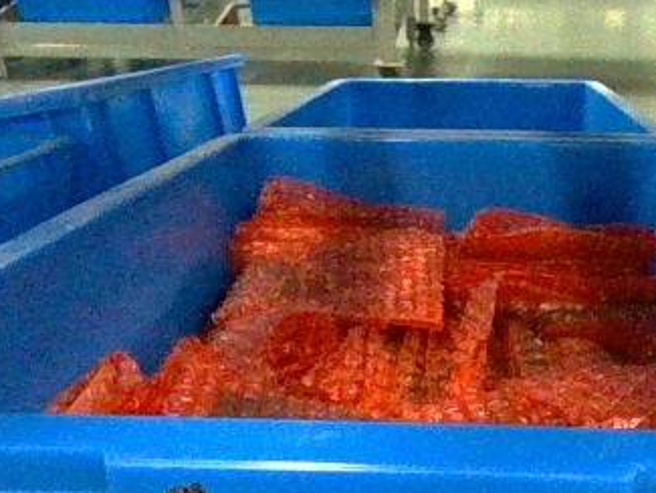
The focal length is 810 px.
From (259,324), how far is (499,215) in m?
0.188

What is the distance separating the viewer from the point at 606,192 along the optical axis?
633 mm

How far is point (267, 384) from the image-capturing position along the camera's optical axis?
384 millimetres

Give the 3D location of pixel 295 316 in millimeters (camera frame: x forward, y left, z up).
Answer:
(439, 17, -38)

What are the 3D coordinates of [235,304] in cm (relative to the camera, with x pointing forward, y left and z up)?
(53.1, 5.8, -3.8)

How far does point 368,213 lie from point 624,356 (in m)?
0.217

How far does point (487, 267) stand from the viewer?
537 mm

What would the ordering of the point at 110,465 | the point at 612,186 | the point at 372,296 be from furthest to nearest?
1. the point at 612,186
2. the point at 372,296
3. the point at 110,465

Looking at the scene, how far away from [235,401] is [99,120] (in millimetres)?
471

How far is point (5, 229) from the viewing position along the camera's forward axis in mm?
593

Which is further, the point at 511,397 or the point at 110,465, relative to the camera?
the point at 511,397

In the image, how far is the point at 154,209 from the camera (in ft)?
1.608

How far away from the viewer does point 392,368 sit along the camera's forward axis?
426 millimetres

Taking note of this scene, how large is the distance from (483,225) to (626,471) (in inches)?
14.90

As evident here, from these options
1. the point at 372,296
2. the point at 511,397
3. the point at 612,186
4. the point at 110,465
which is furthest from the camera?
the point at 612,186

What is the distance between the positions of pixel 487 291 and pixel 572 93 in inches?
25.82

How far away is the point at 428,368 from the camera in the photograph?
0.427m

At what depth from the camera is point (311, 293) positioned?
0.521 metres

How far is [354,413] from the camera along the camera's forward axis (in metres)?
0.378

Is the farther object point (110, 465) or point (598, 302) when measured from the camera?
point (598, 302)

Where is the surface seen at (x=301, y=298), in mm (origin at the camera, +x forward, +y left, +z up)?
(518, 16, -33)

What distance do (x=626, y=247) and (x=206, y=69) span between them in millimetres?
630
